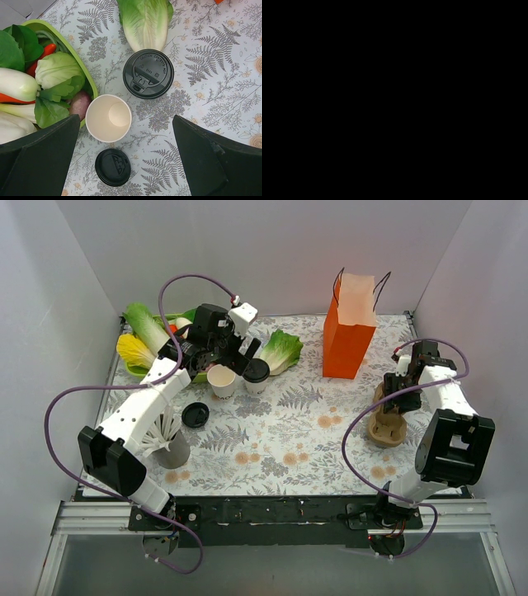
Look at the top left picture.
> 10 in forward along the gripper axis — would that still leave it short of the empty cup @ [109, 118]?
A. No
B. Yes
A.
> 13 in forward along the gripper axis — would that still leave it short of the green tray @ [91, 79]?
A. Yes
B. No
B.
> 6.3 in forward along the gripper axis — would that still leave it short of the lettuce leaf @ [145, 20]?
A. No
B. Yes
B.
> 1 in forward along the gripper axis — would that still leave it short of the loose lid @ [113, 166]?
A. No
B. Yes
B.
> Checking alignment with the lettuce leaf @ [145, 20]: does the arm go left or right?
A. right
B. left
A.
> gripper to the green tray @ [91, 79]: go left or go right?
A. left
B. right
A.
